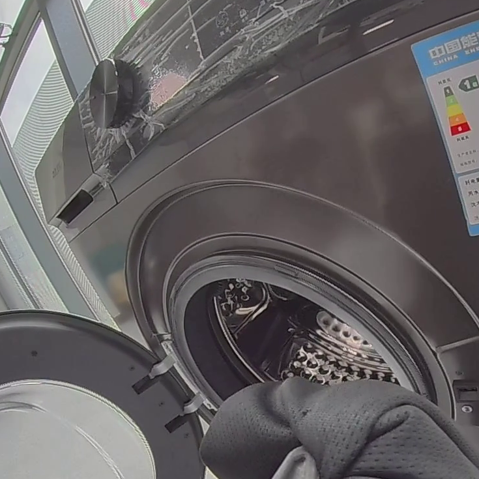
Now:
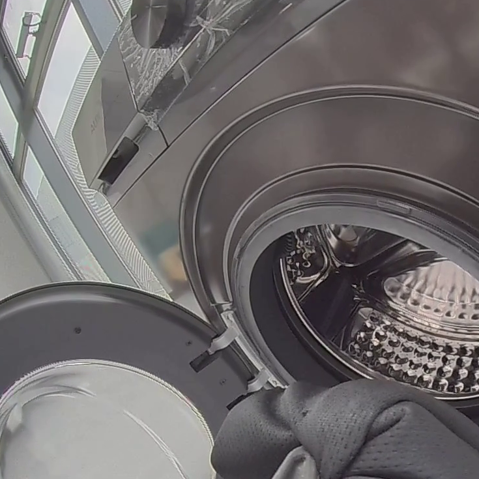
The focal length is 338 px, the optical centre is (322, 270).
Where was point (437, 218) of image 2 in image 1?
[320, 280]
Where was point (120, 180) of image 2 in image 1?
[76, 222]
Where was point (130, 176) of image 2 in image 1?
[85, 220]
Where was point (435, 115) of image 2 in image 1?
[311, 207]
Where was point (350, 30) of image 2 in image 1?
[251, 140]
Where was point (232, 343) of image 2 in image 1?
[170, 368]
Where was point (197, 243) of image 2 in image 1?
[141, 280]
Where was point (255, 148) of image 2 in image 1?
[186, 214]
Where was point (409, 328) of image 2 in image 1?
[340, 357]
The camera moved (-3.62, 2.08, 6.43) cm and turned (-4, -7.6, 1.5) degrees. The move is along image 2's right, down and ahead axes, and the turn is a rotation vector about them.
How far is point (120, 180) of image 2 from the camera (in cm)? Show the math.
Match in image 1: (76, 222)
Lens distortion: too large to triangulate
Depth ≈ 35.0 cm
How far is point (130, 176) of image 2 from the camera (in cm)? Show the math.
Match in image 1: (85, 220)
Lens distortion: too large to triangulate
Depth ≈ 33.4 cm
